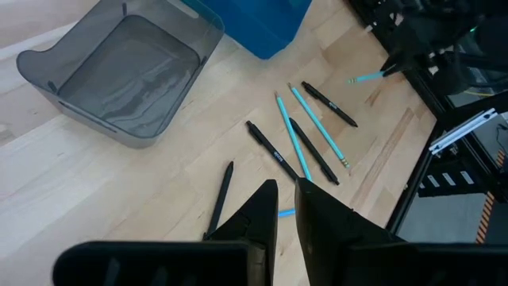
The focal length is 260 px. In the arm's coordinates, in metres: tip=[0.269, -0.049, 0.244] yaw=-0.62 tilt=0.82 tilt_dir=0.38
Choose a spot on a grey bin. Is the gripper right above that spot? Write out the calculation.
Grey bin: pixel (115, 75)
Where the gripper would land: (163, 215)
Offset right in the picture: about -0.079 m
Offset up in the picture: about 0.177 m
Picture right, in the arm's axes = (cos(yaw), sin(yaw)) = (cos(-0.62), sin(-0.62)) = (0.814, -0.581)
Picture up, in the arm's axes = (-sin(yaw), cos(yaw)) = (0.581, 0.814)
Move = offset right * picture right + offset up * picture up = -0.079 * (0.814, -0.581) + 0.177 * (0.581, 0.814) = (0.039, 0.190) m
Goal = tip + move = (0.269, -0.049) + (0.039, 0.190) = (0.308, 0.141) m
Distance to move = sqrt(0.039^2 + 0.190^2) = 0.194 m
Lined up (within 0.02 m)? 0.194 >= 0.02, so no
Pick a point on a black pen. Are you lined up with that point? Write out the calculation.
Black pen: pixel (313, 91)
Where the gripper would land: (163, 215)
Offset right in the picture: about 0.239 m
Offset up in the picture: about 0.226 m
Picture right, in the arm's axes = (cos(yaw), sin(yaw)) = (cos(-0.62), sin(-0.62)) = (0.814, -0.581)
Picture up, in the arm's axes = (-sin(yaw), cos(yaw)) = (0.581, 0.814)
Move = offset right * picture right + offset up * picture up = 0.239 * (0.814, -0.581) + 0.226 * (0.581, 0.814) = (0.326, 0.045) m
Goal = tip + move = (0.269, -0.049) + (0.326, 0.045) = (0.595, -0.004) m
Distance to move = sqrt(0.326^2 + 0.045^2) = 0.329 m
Lined up (within 0.02 m)? 0.329 >= 0.02, so no
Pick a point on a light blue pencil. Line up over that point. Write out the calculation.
Light blue pencil: pixel (336, 149)
Where the gripper would land: (163, 215)
Offset right in the picture: about 0.288 m
Offset up in the picture: about 0.121 m
Picture right, in the arm's axes = (cos(yaw), sin(yaw)) = (cos(-0.62), sin(-0.62)) = (0.814, -0.581)
Picture up, in the arm's axes = (-sin(yaw), cos(yaw)) = (0.581, 0.814)
Move = offset right * picture right + offset up * picture up = 0.288 * (0.814, -0.581) + 0.121 * (0.581, 0.814) = (0.305, -0.069) m
Goal = tip + move = (0.269, -0.049) + (0.305, -0.069) = (0.574, -0.118) m
Distance to move = sqrt(0.305^2 + (-0.069)^2) = 0.313 m
Already lined up (within 0.02 m)? 0.313 >= 0.02, so no
